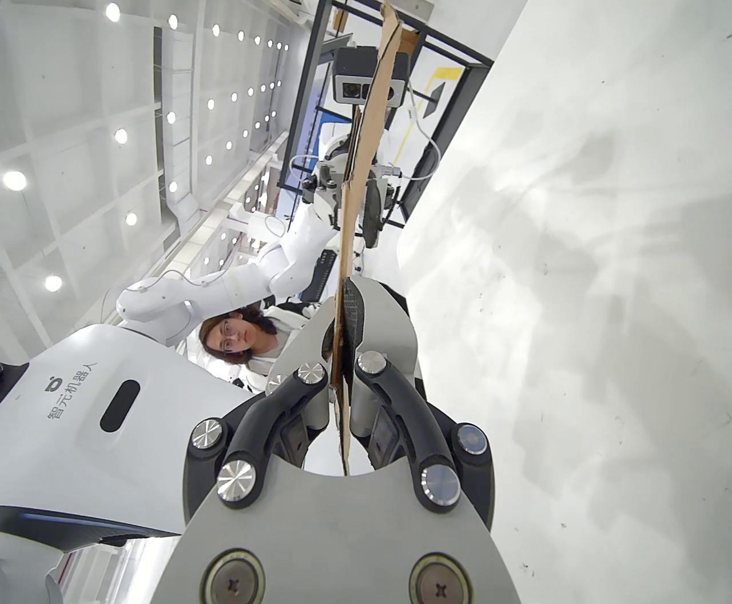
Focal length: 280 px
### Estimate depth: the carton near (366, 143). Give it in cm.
11.4 cm.

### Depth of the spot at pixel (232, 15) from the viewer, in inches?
151.6 in.

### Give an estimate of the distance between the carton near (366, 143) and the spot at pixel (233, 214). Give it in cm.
551.9 cm.

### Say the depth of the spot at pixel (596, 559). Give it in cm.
16.1 cm.

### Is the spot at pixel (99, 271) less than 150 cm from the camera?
No.

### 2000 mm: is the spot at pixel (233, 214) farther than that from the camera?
Yes.

